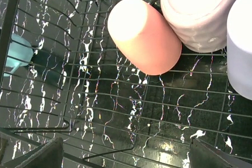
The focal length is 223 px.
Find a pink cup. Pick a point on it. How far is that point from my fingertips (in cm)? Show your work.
Where the fingertips would meet: pixel (124, 143), depth ~ 14.9 cm
Pink cup: pixel (144, 36), depth ~ 25.1 cm
Forward = object depth - fingertip depth = 25.1 - 14.9 = 10.2 cm
Right of the fingertips ~ 2.2 cm
Down from the fingertips ~ -10.8 cm
Distance = sqrt(forward**2 + right**2 + down**2) = sqrt(10.2**2 + 2.2**2 + (-10.8)**2) = 15.0 cm
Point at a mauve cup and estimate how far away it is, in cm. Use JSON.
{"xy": [198, 10], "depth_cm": 23.3}
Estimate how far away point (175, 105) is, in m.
0.348
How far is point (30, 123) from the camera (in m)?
0.518
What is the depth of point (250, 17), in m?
0.167
